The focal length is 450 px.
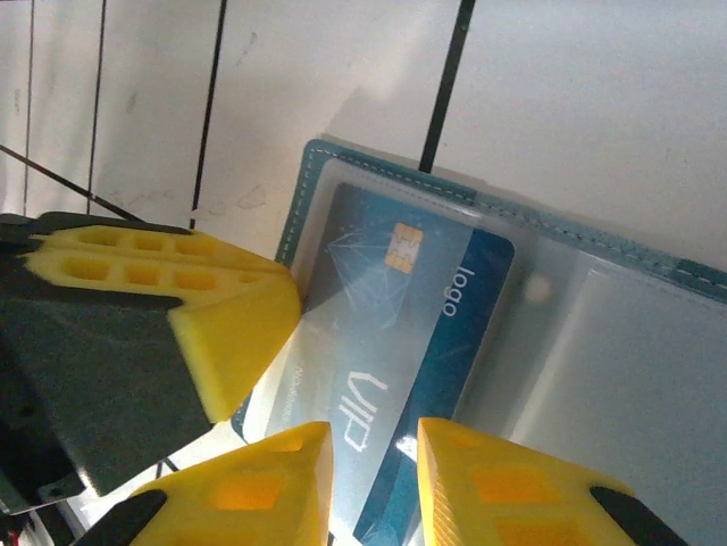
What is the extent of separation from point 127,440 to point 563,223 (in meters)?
0.109

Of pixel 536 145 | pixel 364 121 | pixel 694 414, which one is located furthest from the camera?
pixel 364 121

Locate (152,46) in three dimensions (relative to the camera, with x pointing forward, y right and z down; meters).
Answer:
(0.192, -0.091, -0.100)

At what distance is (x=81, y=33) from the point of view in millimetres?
234

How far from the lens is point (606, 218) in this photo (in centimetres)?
9.0

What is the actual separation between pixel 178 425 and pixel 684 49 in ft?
0.428

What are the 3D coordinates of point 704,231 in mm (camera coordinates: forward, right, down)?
(80, 62, -8)

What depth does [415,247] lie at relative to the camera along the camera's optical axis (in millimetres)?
108

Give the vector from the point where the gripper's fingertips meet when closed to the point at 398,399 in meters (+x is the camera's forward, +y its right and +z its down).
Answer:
(0.020, 0.007, -0.004)

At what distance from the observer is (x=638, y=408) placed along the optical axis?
0.081 meters

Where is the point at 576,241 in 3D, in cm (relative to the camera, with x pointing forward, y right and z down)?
(9.2, 4.4, -0.7)

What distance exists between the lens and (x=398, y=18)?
4.61 inches

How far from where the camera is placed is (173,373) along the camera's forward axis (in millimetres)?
100

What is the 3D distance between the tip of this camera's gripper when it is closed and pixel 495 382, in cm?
3.0

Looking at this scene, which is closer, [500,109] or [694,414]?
[694,414]

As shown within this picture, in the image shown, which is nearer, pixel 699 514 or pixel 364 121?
pixel 699 514

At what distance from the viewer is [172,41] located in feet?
0.599

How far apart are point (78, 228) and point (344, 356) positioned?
0.268 ft

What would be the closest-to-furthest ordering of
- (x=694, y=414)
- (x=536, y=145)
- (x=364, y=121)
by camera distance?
(x=694, y=414) < (x=536, y=145) < (x=364, y=121)

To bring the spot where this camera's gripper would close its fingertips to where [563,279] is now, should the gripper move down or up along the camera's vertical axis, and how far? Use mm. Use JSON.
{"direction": "up", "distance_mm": 34}

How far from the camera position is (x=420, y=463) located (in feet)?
0.288

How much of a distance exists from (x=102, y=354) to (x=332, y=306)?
0.056 meters

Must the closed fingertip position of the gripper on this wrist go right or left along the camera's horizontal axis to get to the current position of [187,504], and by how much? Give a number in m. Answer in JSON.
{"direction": "left", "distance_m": 0.026}

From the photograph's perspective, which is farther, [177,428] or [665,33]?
[177,428]

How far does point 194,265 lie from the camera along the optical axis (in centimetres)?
11.7

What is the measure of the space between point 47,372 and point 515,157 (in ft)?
0.359

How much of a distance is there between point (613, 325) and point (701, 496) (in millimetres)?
31
